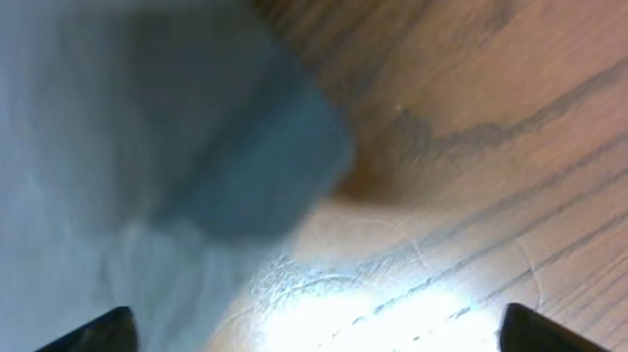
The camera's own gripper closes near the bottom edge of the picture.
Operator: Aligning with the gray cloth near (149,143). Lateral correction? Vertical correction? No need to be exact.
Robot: 7 cm left / 3 cm up.
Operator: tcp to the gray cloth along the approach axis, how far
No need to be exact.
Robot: 7 cm.
